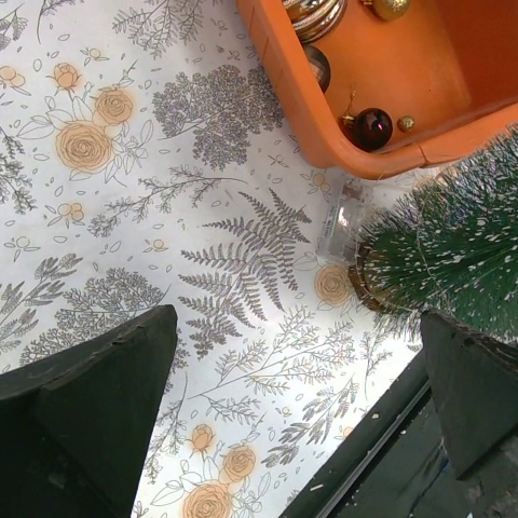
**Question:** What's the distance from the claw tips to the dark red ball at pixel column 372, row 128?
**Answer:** 27.7 centimeters.

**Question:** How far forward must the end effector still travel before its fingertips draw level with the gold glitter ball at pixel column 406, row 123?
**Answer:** 29.9 centimeters.

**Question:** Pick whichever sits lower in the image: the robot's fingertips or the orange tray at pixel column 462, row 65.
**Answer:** The robot's fingertips.

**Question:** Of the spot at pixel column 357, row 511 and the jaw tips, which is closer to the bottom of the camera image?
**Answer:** The spot at pixel column 357, row 511.

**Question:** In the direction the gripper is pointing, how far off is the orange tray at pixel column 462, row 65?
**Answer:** 37.6 centimeters.

